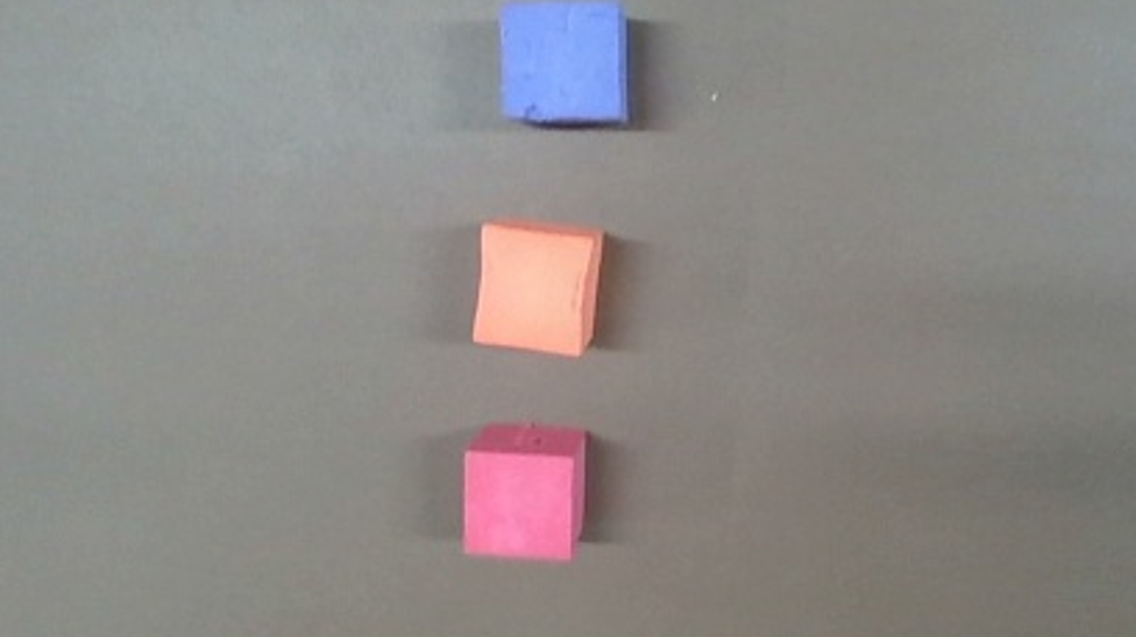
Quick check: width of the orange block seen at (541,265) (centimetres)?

6.1 cm

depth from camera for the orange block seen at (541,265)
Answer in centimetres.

57.2 cm

